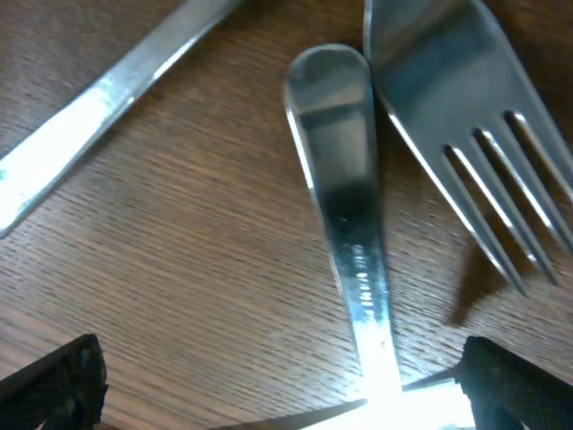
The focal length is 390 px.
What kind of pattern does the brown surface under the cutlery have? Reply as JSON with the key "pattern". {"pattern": "wood grain"}
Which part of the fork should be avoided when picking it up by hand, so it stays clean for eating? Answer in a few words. The tines
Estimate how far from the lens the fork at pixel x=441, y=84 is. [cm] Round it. 8 centimetres
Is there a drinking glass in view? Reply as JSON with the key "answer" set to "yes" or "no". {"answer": "no"}
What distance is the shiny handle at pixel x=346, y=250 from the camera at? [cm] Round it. 10 centimetres
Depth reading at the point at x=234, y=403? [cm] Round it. 13 centimetres
